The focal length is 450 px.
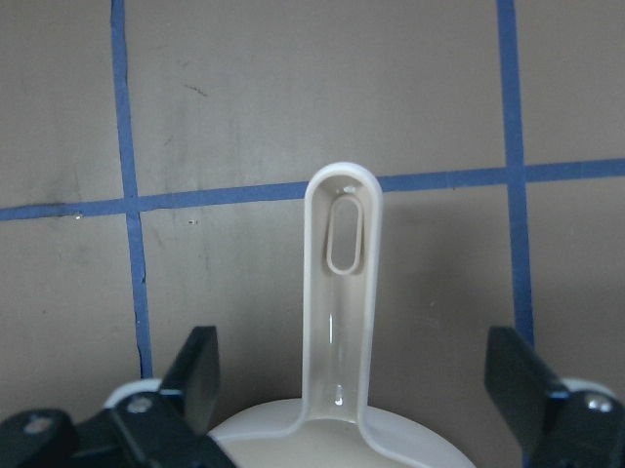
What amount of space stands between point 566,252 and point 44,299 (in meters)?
0.341

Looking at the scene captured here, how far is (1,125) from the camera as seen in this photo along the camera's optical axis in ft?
1.081

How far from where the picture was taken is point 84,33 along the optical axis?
317mm

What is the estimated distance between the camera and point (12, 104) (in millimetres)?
328

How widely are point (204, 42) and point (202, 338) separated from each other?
0.763 feet

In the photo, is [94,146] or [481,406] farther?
[94,146]

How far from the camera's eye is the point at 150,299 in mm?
301

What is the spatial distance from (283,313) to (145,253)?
0.336 ft

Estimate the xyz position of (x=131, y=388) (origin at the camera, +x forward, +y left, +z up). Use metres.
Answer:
(0.105, 0.043, -0.036)

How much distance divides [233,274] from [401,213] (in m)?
0.113

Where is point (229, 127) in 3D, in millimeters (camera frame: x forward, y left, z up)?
(294, 57, 69)

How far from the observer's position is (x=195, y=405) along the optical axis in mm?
116

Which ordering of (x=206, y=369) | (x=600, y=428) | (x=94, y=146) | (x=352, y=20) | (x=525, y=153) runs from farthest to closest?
(x=94, y=146) → (x=352, y=20) → (x=525, y=153) → (x=206, y=369) → (x=600, y=428)

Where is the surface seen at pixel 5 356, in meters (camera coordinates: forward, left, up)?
(0.323, 0.224, -0.089)

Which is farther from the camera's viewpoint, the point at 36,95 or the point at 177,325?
the point at 36,95

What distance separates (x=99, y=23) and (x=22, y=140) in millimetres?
101

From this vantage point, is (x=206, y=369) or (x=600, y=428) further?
(x=206, y=369)

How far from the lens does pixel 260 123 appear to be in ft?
0.951

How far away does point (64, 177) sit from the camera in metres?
0.316

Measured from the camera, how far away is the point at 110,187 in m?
0.309

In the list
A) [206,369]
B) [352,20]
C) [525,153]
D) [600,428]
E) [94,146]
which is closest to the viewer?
[600,428]

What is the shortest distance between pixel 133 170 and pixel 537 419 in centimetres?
27.9

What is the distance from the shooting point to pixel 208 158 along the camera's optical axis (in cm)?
29.6
